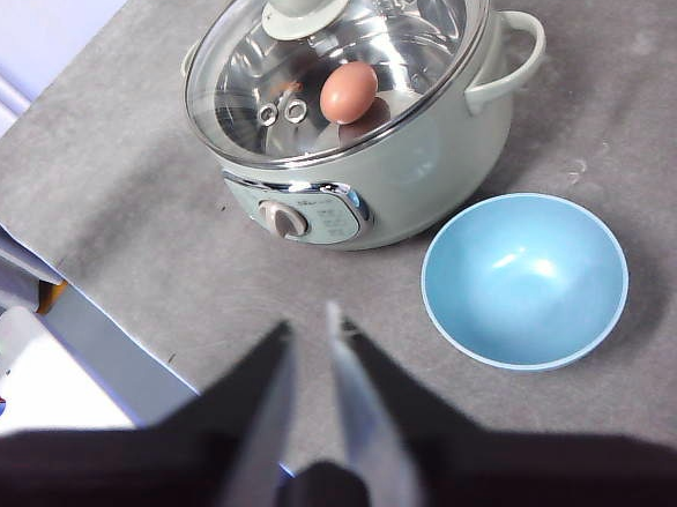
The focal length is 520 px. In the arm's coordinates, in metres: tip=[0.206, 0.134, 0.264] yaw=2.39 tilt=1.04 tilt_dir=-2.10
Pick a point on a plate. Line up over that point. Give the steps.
Plate: at (526, 280)
Where the gripper would land: (453, 496)
Offset right in the image: about 0.072 m
Offset up in the image: about 0.129 m
Image right, in the arm's axes = (cos(yaw), sin(yaw)) = (cos(2.39), sin(2.39)) = (-0.731, 0.683)
Image up, in the arm's axes = (-sin(yaw), cos(yaw)) = (-0.683, -0.731)
Move = offset right * image right + offset up * image up = 0.072 * (-0.731, 0.683) + 0.129 * (-0.683, -0.731) = (-0.141, -0.045) m
Target = tip + move = (0.206, 0.134) + (-0.141, -0.045) = (0.065, 0.089) m
Length of the move = sqrt((-0.141)^2 + (-0.045)^2) = 0.148 m
Lined up to begin with (within 0.02 m)? 0.148 >= 0.02, so no
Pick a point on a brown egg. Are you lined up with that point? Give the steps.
Brown egg: at (350, 91)
Where the gripper would land: (453, 496)
Offset right in the image: about -0.027 m
Offset up in the image: about 0.283 m
Image right, in the arm's axes = (cos(yaw), sin(yaw)) = (cos(2.39), sin(2.39)) = (-0.731, 0.683)
Image up, in the arm's axes = (-sin(yaw), cos(yaw)) = (-0.683, -0.731)
Move = offset right * image right + offset up * image up = -0.027 * (-0.731, 0.683) + 0.283 * (-0.683, -0.731) = (-0.174, -0.225) m
Target = tip + move = (0.206, 0.134) + (-0.174, -0.225) = (0.032, -0.091) m
Length of the move = sqrt((-0.174)^2 + (-0.225)^2) = 0.284 m
Lined up (within 0.02 m)? 0.284 >= 0.02, so no
